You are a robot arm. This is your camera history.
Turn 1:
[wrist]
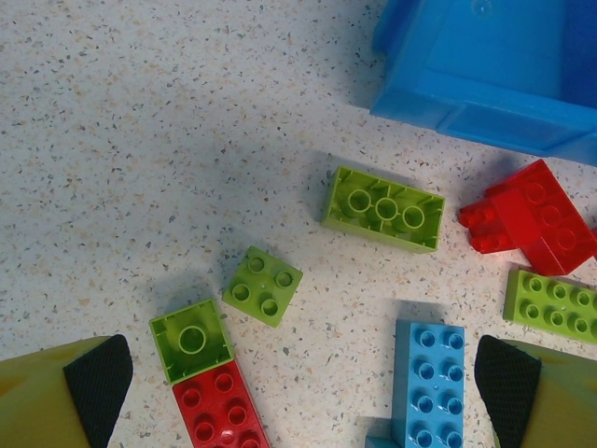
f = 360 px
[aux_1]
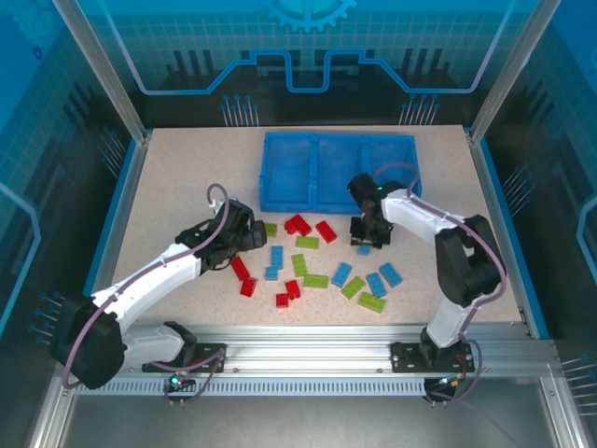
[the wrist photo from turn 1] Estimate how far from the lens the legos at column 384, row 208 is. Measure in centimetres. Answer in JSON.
{"value_cm": 20.7}
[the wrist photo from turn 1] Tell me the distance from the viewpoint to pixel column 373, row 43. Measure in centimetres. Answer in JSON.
{"value_cm": 23.9}
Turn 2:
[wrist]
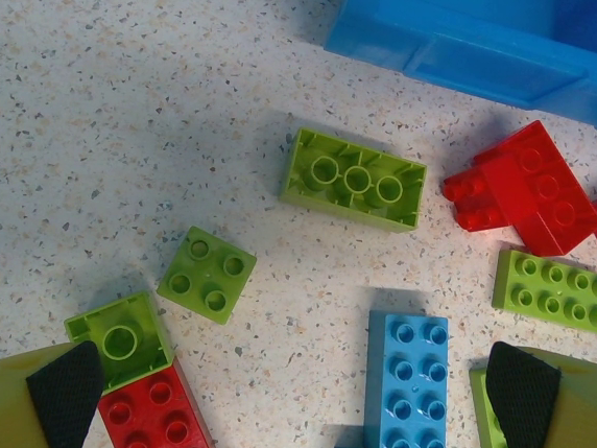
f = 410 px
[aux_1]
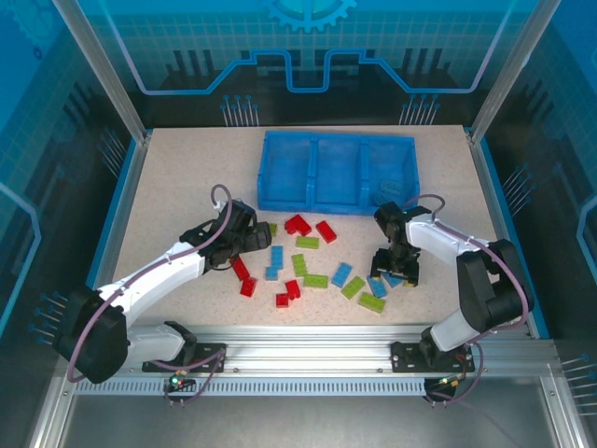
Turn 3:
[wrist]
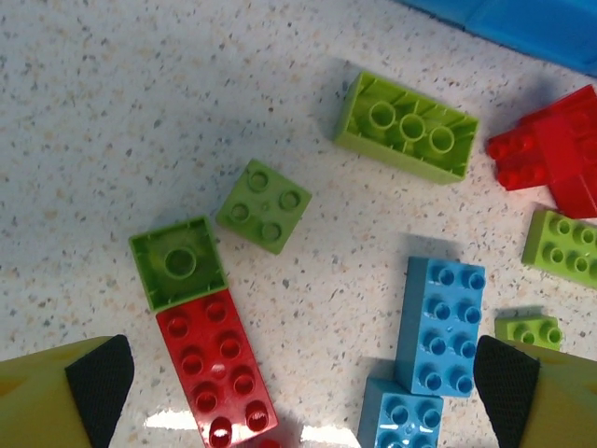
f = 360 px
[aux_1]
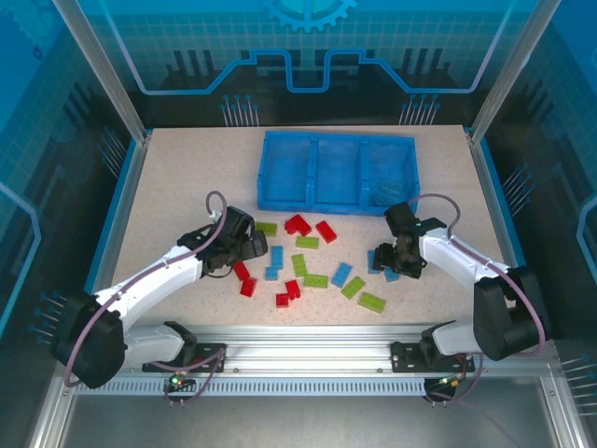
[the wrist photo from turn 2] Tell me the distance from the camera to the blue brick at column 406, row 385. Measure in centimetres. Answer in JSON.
{"value_cm": 18.2}
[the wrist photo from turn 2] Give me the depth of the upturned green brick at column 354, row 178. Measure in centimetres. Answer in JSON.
{"value_cm": 19.4}
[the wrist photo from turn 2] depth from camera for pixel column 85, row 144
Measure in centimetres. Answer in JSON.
{"value_cm": 18.3}
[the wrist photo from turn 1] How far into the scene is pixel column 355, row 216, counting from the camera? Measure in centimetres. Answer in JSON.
{"value_cm": 20.5}
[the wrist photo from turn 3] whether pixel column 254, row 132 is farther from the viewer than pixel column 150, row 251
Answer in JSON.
{"value": true}
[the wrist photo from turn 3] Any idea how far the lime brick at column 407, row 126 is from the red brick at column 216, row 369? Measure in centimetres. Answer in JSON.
{"value_cm": 14.1}
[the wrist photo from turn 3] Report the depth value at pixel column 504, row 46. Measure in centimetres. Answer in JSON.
{"value_cm": 20.1}
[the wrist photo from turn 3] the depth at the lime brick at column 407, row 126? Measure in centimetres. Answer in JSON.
{"value_cm": 17.7}
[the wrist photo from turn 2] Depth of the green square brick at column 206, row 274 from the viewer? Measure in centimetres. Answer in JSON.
{"value_cm": 16.8}
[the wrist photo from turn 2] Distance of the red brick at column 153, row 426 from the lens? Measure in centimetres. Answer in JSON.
{"value_cm": 15.8}
